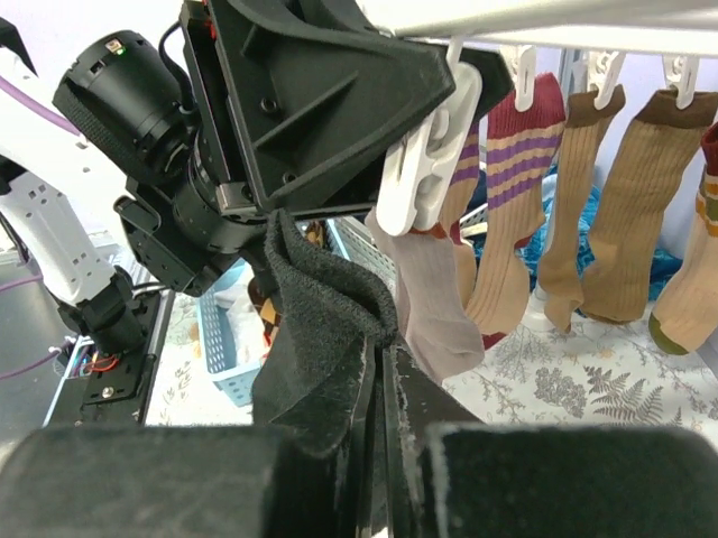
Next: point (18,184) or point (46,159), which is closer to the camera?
It looks like point (46,159) is nearer.

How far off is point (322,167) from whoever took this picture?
6.3 inches.

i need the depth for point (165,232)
It's about 11.8 inches away.

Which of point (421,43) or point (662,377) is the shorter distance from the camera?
Point (421,43) is in front.

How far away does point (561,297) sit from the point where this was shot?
I'd say 22.9 inches.

